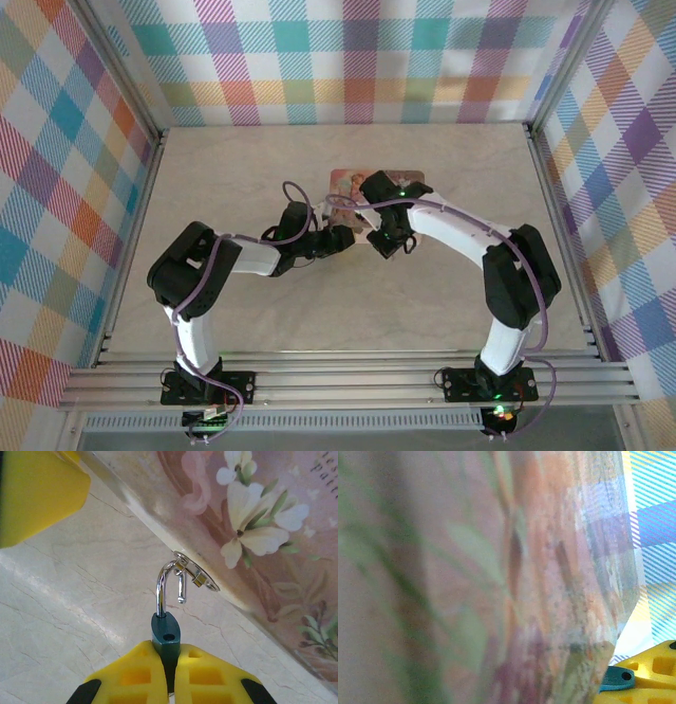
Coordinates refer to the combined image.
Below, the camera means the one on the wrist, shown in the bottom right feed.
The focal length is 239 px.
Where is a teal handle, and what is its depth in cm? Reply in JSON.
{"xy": [617, 678], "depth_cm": 12.5}
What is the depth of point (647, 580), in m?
0.552
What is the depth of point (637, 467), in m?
0.533
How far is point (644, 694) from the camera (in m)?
0.119
